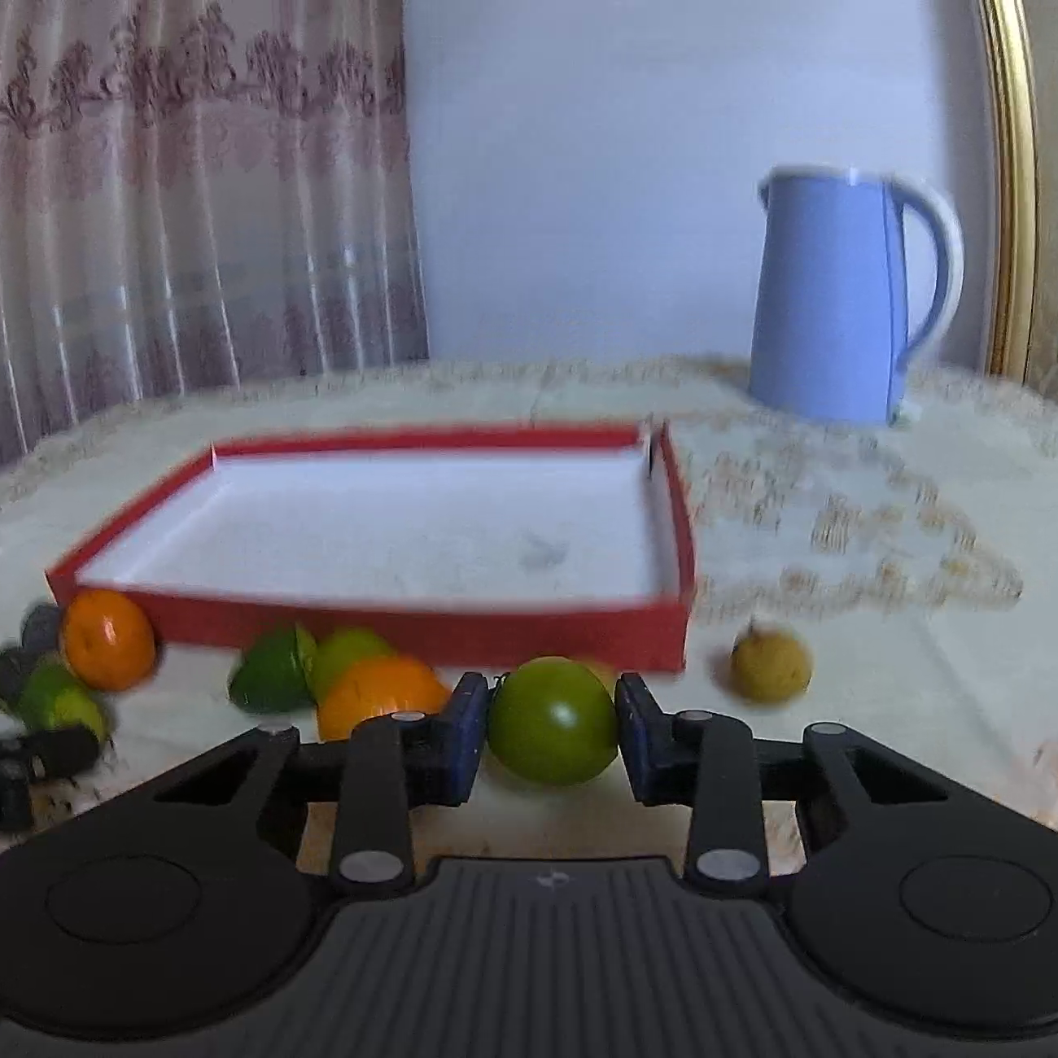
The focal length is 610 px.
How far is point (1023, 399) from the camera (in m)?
0.58
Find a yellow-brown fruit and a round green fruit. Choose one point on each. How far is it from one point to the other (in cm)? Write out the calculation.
Yellow-brown fruit: at (771, 669), depth ≈ 19.3 cm
Round green fruit: at (550, 722), depth ≈ 12.5 cm
Difference across the image ≈ 7.5 cm
Depth difference = 19.3 − 12.5 = 6.8 cm
Straight-line distance = √(difference across the image² + depth difference²) = √(7.5² + 6.8²) = 10.1 cm
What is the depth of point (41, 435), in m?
0.70
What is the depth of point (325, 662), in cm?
19.2
